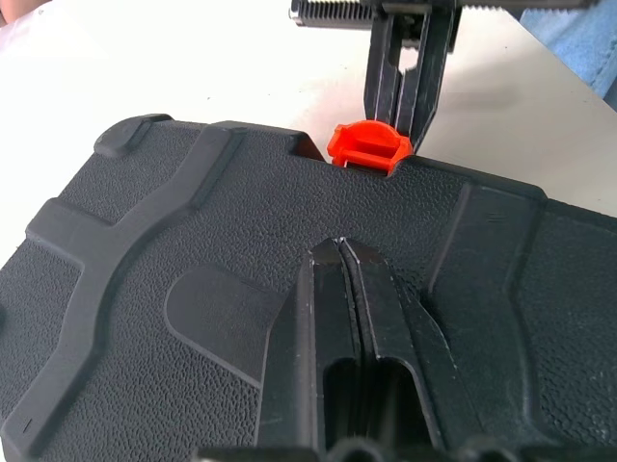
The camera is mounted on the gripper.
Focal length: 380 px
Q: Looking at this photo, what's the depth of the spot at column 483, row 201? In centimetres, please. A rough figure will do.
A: about 11 centimetres
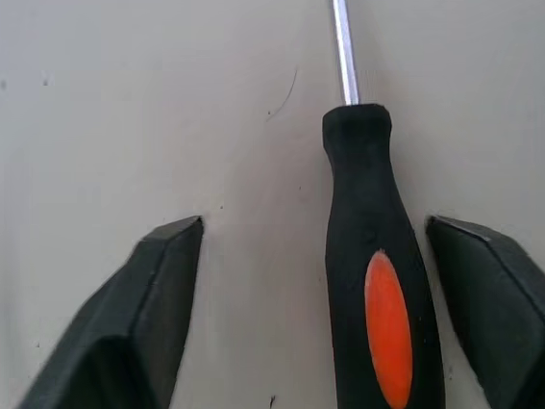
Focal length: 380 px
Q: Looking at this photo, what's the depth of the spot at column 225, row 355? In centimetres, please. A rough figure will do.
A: about 10 centimetres
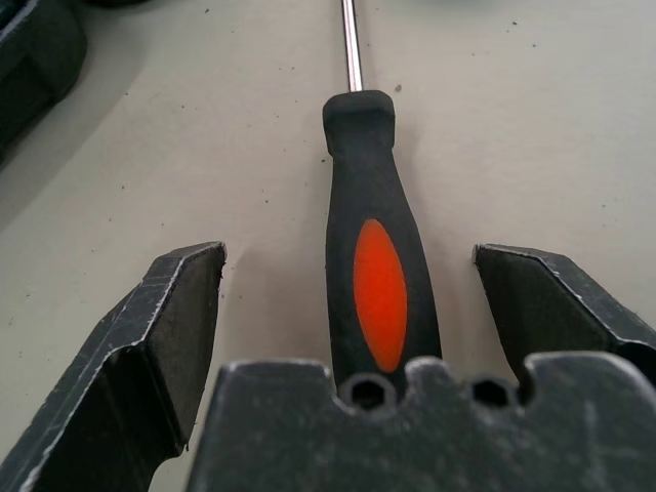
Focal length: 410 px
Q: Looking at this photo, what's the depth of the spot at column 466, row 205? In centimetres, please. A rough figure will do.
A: about 11 centimetres
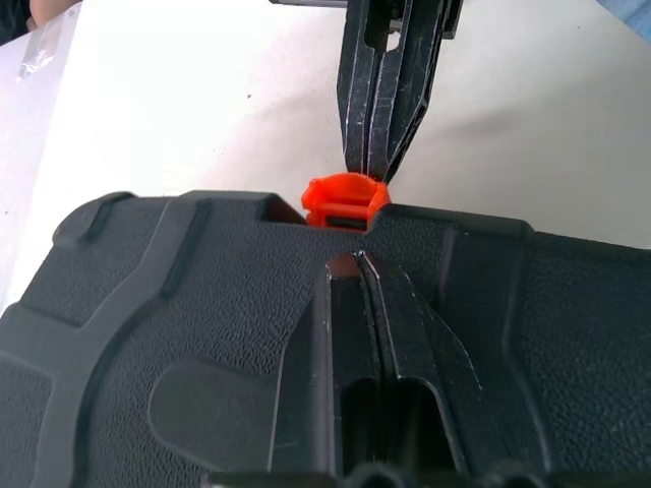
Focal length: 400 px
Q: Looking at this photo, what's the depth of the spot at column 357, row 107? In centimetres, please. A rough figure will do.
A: about 13 centimetres
